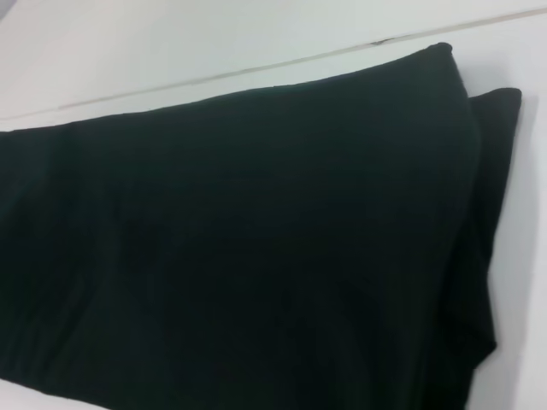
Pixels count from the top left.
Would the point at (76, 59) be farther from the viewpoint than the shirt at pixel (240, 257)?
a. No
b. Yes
b.
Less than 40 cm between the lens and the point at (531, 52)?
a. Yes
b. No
a.
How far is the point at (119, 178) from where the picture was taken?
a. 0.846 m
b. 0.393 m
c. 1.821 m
b.
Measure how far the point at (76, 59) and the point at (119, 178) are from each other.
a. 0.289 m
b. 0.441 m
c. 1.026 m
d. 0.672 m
a.
